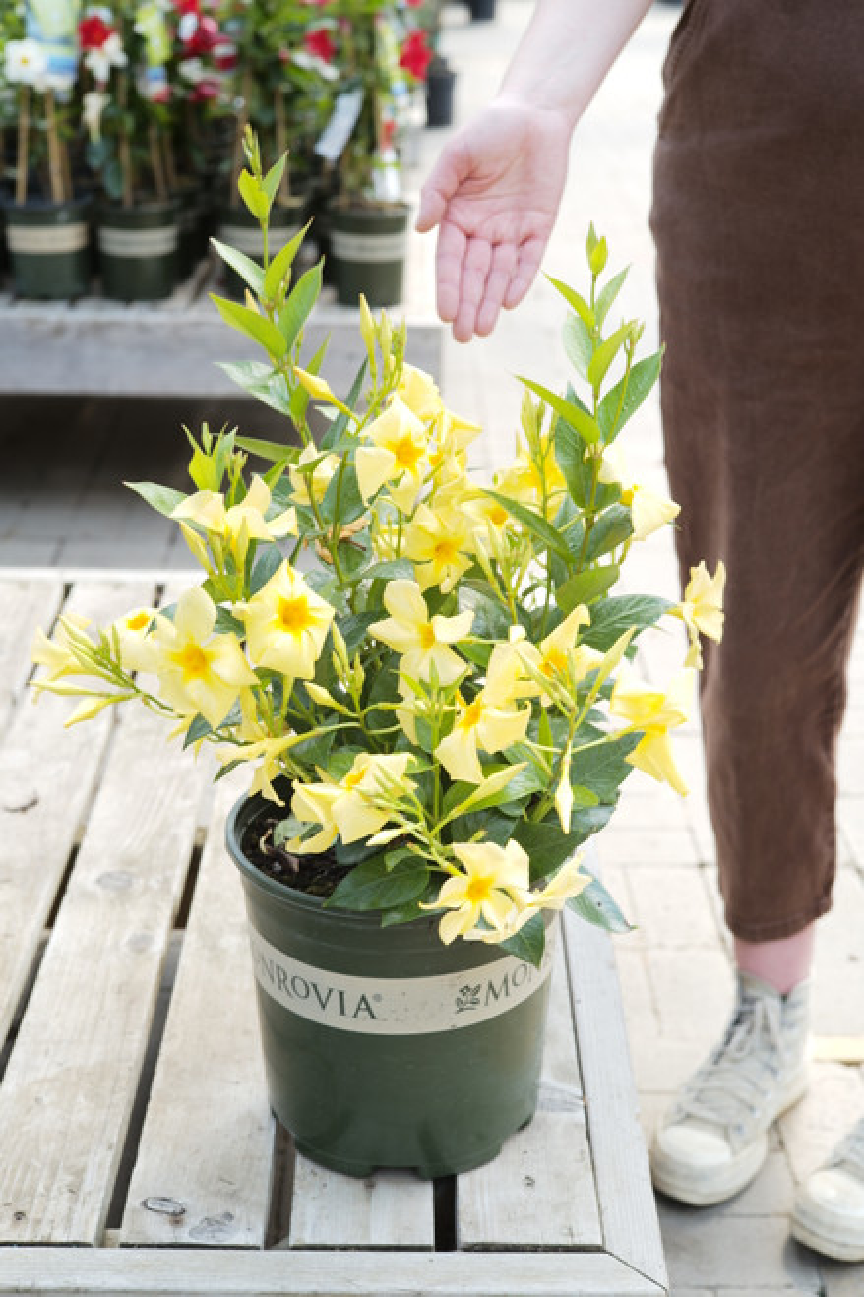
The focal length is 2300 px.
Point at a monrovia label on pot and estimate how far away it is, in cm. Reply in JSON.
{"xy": [396, 994], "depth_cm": 150.4}
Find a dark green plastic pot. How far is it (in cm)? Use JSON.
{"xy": [388, 1030], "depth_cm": 152.0}
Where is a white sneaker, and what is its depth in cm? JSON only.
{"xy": [735, 1097], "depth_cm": 203.6}
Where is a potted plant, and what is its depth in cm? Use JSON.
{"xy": [404, 713], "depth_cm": 143.1}
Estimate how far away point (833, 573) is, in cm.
187.1
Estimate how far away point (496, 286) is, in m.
1.63
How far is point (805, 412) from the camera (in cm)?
178.7
